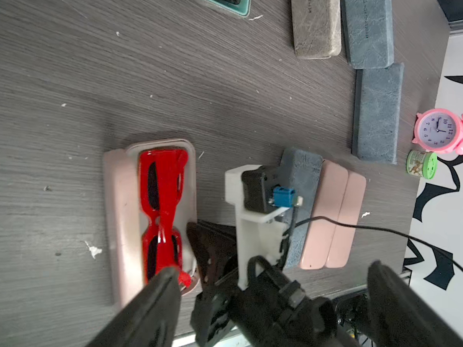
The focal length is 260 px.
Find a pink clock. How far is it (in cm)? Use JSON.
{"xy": [441, 128], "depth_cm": 65.2}
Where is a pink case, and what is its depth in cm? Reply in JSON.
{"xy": [344, 234], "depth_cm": 45.3}
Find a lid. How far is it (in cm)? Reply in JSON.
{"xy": [430, 162], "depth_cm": 65.3}
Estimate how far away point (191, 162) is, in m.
0.283
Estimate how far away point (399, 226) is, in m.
0.682
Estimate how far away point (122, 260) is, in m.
0.231
